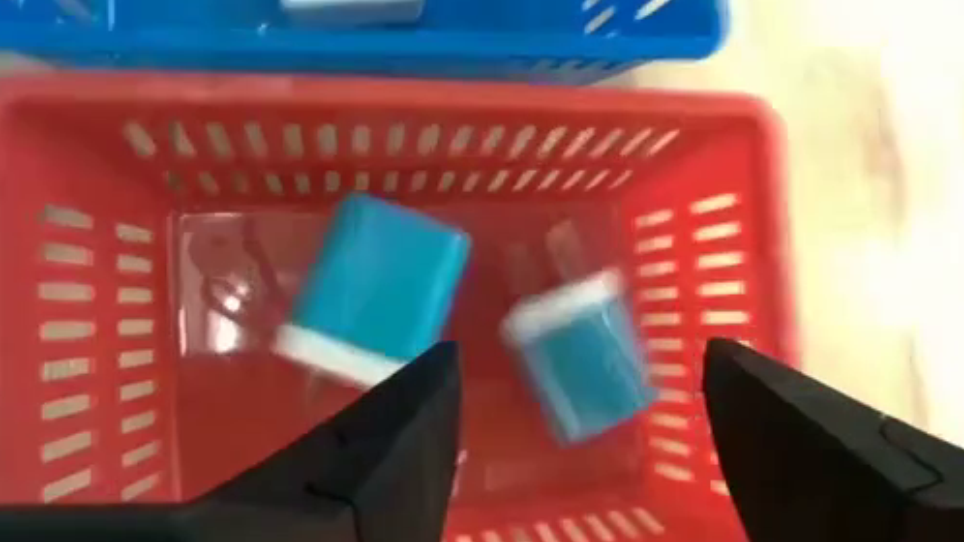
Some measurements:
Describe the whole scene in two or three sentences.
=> A red plastic basket with slotted sides holds two blue and white box-like objects. Part of a blue container is visible along the top edge, and a pale surface shows on the right. Two dark gripper fingers reach in from the bottom of the view.
Figure out whether the red tray near <37, 175> lies left or right of the hand.
=> left
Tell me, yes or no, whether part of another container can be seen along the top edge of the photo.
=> Yes, part of one is visible.
Find the gripper-frame vertical offset from the pointing axis to the red tray near <37, 175>. (in centimeters)
=> up by 3.2 cm
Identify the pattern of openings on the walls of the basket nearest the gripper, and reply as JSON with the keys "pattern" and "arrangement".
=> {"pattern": "elongated slots", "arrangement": "parallel rows"}
